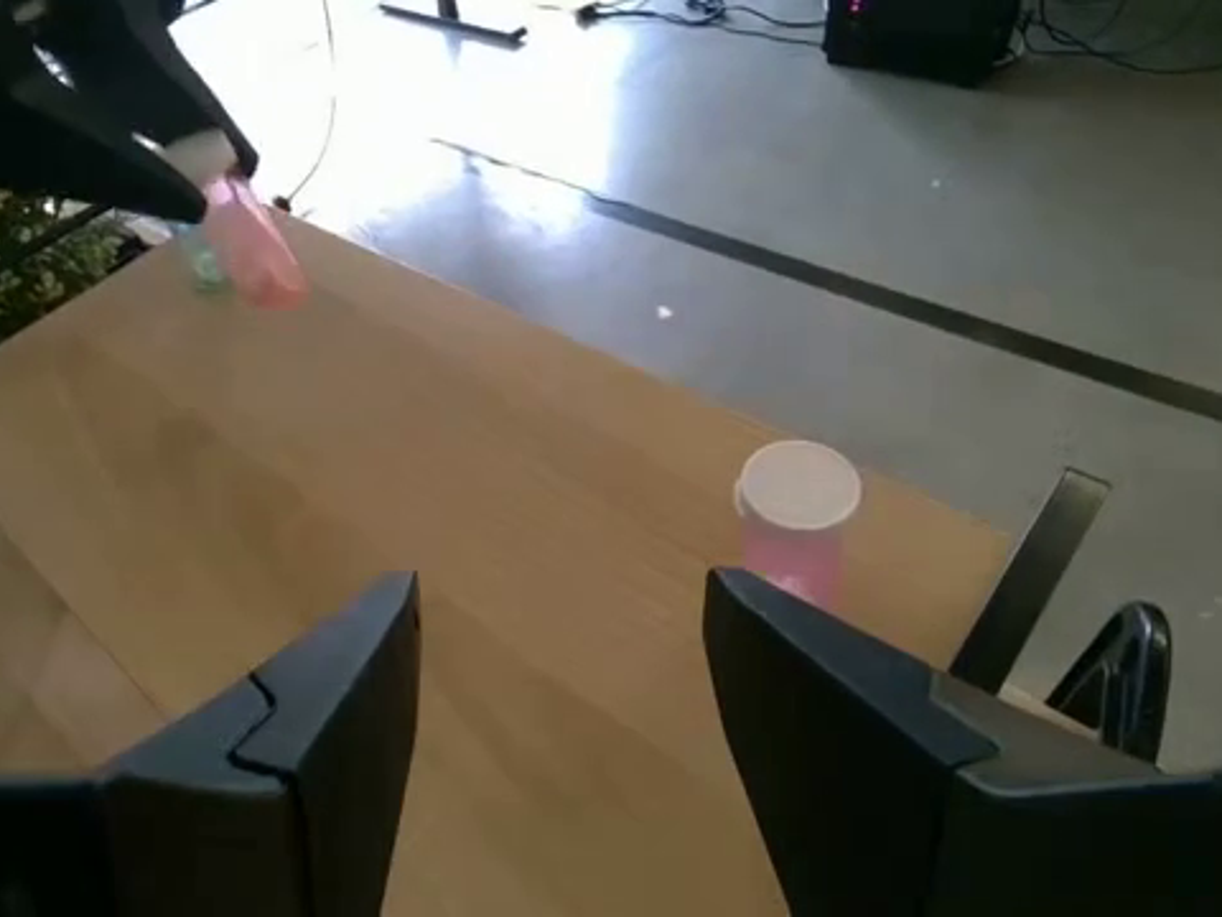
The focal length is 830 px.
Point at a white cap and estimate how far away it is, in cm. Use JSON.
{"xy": [800, 480], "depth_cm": 18.9}
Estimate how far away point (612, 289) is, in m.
1.906
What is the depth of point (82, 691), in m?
0.427
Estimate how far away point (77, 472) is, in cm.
31.9
